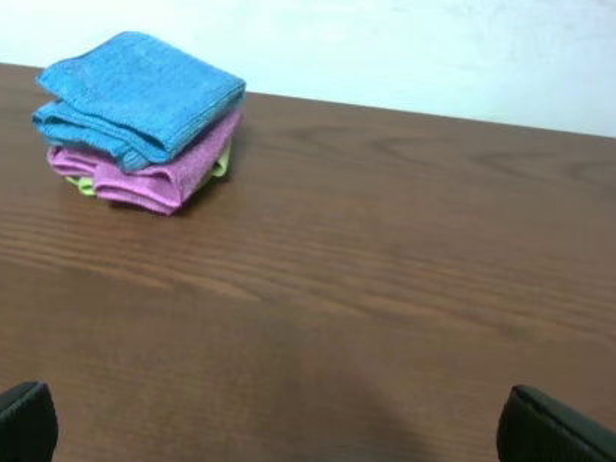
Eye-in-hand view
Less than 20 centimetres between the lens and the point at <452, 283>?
No
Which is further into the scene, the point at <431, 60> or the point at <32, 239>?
The point at <431, 60>
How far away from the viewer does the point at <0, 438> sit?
7.4 centimetres
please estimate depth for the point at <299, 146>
50.6 centimetres
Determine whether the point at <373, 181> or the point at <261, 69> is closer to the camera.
The point at <373, 181>
